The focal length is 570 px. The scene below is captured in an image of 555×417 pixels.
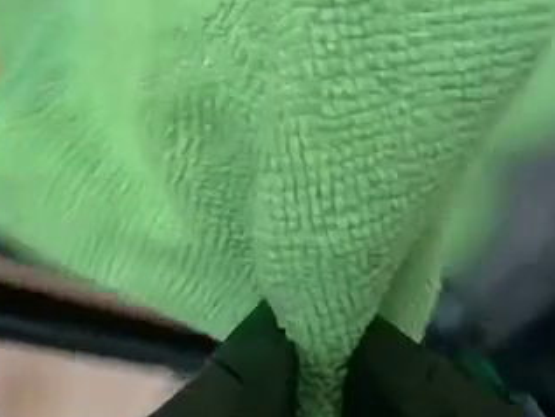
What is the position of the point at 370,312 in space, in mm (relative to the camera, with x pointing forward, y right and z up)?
(85, 14, -16)

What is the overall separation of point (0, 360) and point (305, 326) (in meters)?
0.261

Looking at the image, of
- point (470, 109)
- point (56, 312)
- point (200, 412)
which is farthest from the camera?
point (56, 312)

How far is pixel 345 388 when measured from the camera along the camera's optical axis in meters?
0.081

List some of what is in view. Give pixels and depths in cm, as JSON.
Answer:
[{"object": "green towel", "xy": [309, 360], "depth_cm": 8.5}]

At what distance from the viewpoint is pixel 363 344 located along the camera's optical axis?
80 millimetres

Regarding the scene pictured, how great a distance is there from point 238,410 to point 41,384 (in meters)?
0.295

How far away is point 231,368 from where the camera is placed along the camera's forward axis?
2.79 inches

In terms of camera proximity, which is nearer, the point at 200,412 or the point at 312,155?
the point at 200,412

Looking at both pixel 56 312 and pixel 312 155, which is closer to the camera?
pixel 312 155

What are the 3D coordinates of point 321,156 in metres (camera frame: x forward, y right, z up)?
(0.081, 0.006, 0.007)

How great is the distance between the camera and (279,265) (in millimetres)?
85

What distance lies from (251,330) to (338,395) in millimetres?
17

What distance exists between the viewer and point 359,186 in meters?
0.081

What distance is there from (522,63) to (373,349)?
45mm

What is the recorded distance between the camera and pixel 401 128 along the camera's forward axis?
8.0 centimetres

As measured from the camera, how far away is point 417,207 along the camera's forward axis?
8.3cm

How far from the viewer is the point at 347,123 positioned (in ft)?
0.263
